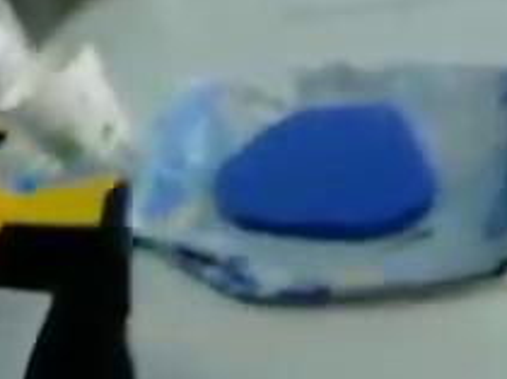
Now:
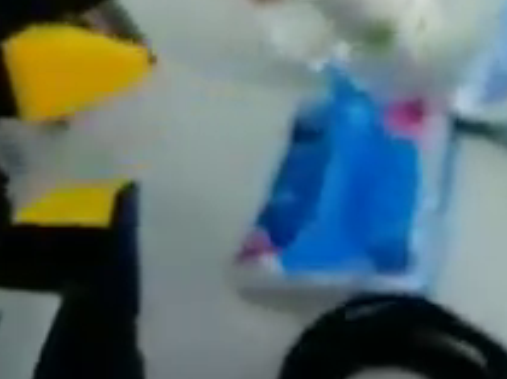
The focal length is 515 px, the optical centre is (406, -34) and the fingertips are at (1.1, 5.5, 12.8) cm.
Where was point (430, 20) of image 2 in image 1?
[117, 128]
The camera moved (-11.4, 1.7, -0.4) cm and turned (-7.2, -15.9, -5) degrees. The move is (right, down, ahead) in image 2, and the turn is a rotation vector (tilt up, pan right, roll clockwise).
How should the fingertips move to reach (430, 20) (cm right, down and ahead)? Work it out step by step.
Same point in image 1: (117, 128)
Lens distortion: too large to triangulate
Depth by eye ~ 31.9 cm
Right of the camera = (x - centre x) * depth / focal length = (430 - 406) * 31.9 / 515 = 1.5 cm
Down from the camera = (y - centre y) * depth / focal length = (20 - (-34)) * 31.9 / 515 = 3.3 cm
From the fingertips = (right, down, depth) - fingertips = (1.5, 3.3, 31.9) - (1.1, 5.5, 12.8) = (0.4, -2.2, 19.1) cm
Between the fingers? no
